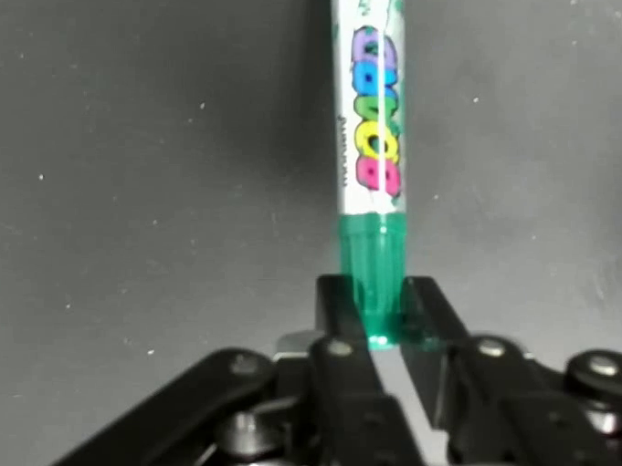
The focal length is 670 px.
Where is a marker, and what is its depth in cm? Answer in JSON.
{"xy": [355, 108], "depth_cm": 16.0}
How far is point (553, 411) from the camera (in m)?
0.10
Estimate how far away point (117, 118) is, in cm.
20.4
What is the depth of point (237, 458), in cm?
12.0
